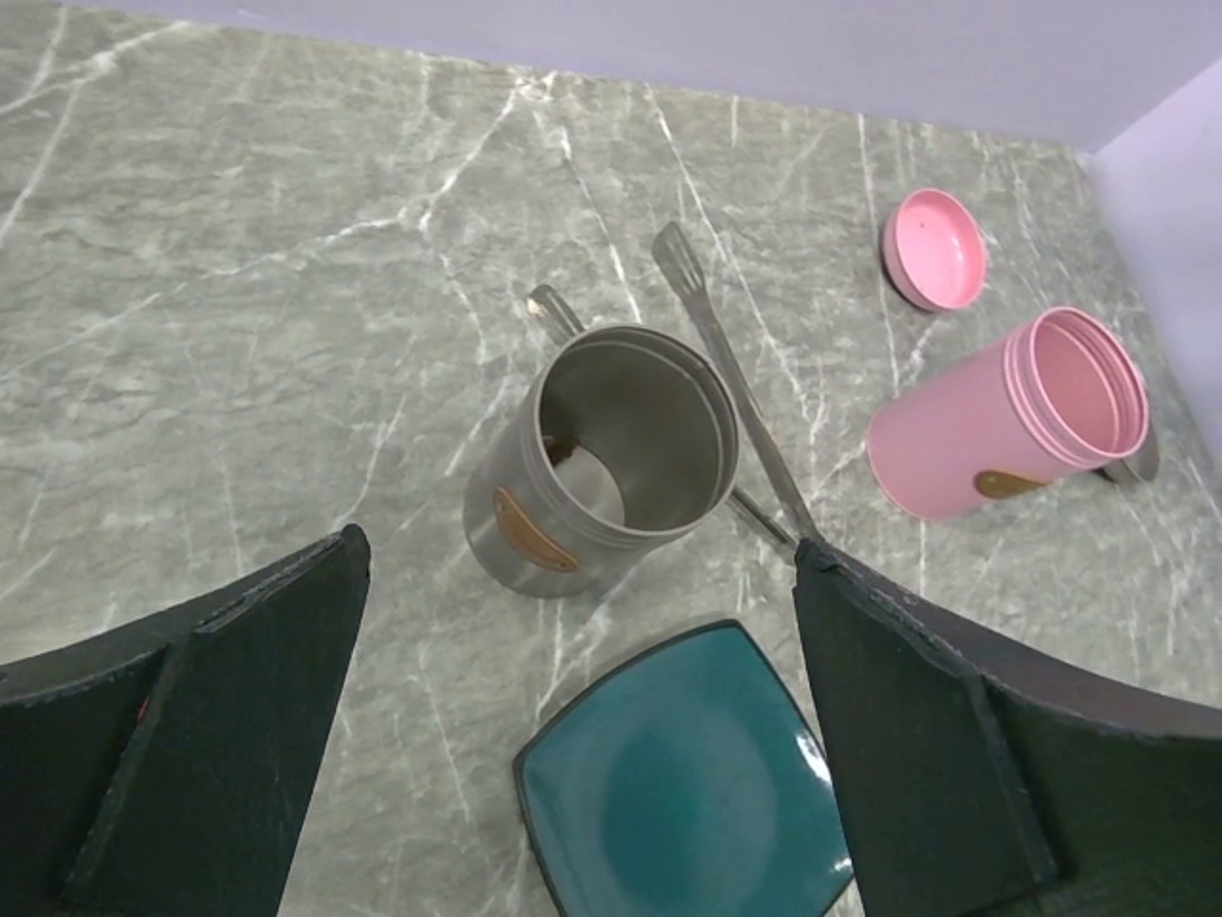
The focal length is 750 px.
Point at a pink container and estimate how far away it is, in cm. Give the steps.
Position in the image: (1045, 405)
Endpoints: (969, 358), (1041, 484)
Size in pixels = sqrt((1041 - 969)^2 + (484 - 358)^2) = 145 px
True size ≈ 9.7 cm
Distance from the camera = focal length * true size / size in pixels = 750 * 9.7 / 145 = 50.2 cm
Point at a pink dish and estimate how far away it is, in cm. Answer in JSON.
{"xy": [930, 237], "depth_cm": 69.6}
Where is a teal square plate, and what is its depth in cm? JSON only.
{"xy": [676, 797], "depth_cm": 43.3}
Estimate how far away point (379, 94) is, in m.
0.538
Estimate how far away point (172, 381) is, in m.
0.422
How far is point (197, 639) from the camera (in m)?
0.091
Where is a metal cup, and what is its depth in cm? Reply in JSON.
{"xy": [613, 459], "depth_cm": 47.1}
